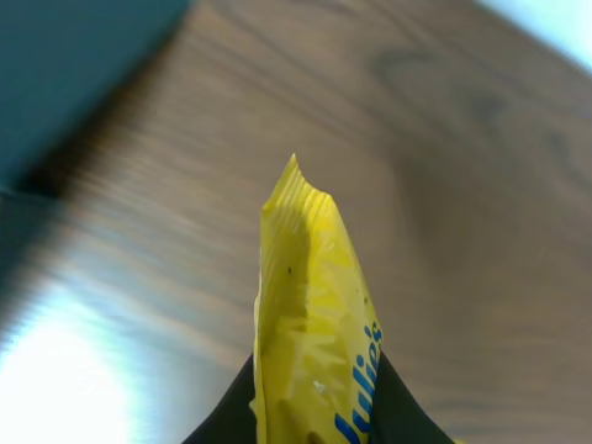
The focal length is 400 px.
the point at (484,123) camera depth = 325mm
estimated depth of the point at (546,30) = 332mm
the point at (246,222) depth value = 294mm
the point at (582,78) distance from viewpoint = 340mm
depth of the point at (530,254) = 330mm
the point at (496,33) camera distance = 328mm
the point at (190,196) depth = 288mm
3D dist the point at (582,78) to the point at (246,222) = 320mm
